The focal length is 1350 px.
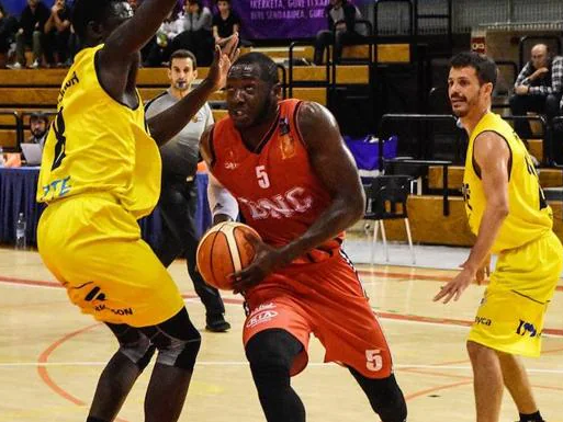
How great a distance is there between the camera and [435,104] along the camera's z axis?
19354 mm

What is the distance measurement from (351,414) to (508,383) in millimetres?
1062

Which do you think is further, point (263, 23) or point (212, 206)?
point (263, 23)

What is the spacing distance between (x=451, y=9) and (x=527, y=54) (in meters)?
1.32

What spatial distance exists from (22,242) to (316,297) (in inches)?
439

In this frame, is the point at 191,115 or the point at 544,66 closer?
the point at 191,115

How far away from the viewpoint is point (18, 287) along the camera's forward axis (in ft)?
40.7

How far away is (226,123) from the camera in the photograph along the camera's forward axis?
5.55m

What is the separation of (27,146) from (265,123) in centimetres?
1145

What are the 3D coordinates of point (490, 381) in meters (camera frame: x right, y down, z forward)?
(0.91, 0.74, 5.86)

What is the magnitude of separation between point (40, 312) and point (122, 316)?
18.7 feet

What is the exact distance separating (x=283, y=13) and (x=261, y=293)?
53.4ft

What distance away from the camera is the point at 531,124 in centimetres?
1723

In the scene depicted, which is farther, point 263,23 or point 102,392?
point 263,23

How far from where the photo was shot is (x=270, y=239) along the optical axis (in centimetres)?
550

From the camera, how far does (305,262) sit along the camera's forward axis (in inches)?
215

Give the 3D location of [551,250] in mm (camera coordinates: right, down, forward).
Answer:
(1227, 180, 6126)

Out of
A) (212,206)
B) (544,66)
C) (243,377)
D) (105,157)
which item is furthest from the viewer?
(544,66)

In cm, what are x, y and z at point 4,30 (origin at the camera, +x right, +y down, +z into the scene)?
(-502, -329, 2450)

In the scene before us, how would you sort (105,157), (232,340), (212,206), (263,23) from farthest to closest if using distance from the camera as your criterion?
1. (263,23)
2. (232,340)
3. (212,206)
4. (105,157)

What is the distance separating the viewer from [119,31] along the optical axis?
5.13 meters

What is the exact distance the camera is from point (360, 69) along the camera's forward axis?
768 inches

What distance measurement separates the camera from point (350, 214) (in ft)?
17.3
